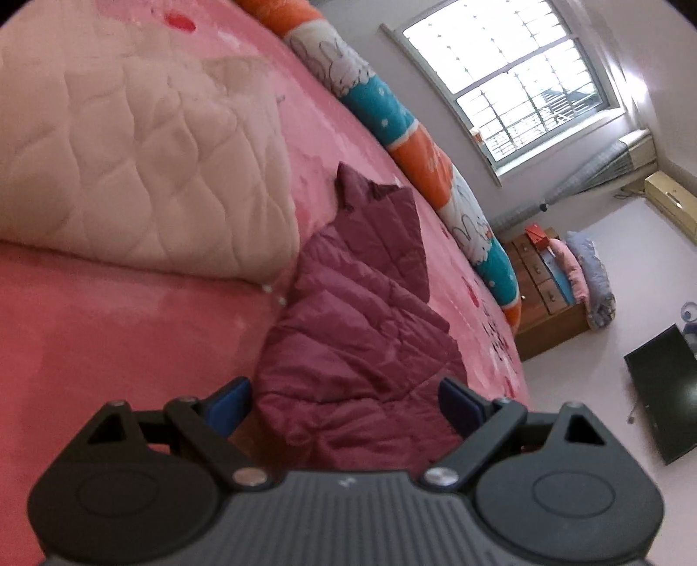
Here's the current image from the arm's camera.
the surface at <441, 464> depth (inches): 2.6
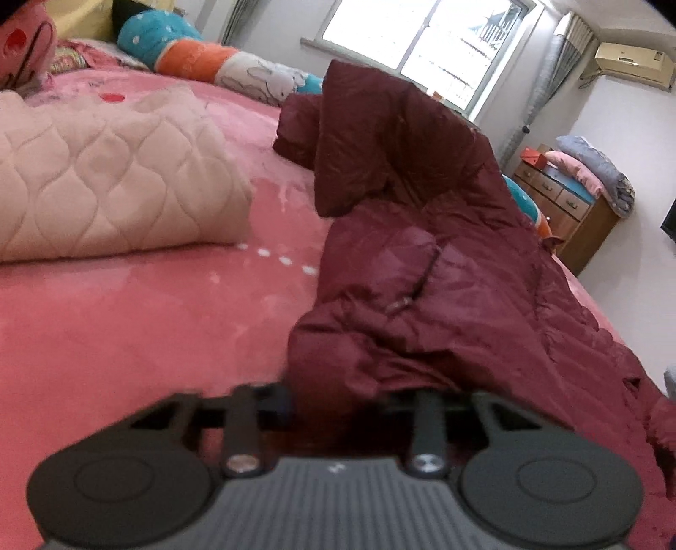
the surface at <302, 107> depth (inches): 12.9
